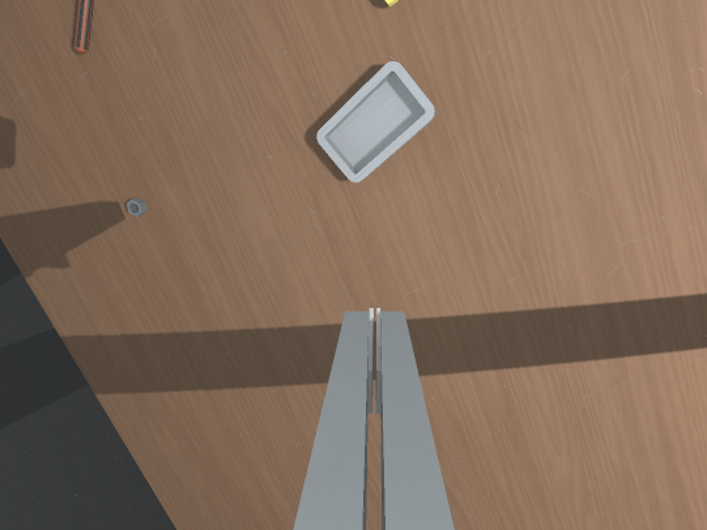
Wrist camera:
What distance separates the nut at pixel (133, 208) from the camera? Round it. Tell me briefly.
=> Roughly 42cm from the viewpoint.
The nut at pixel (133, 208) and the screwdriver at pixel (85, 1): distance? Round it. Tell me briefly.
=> I'd say 19cm.
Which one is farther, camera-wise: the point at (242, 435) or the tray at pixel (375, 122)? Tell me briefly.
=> The point at (242, 435) is the more distant one.
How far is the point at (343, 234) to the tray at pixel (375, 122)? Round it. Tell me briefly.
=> Roughly 11cm.
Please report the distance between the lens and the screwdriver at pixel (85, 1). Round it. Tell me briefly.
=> Around 35cm.
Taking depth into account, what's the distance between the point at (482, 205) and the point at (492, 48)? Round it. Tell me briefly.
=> About 12cm apart.
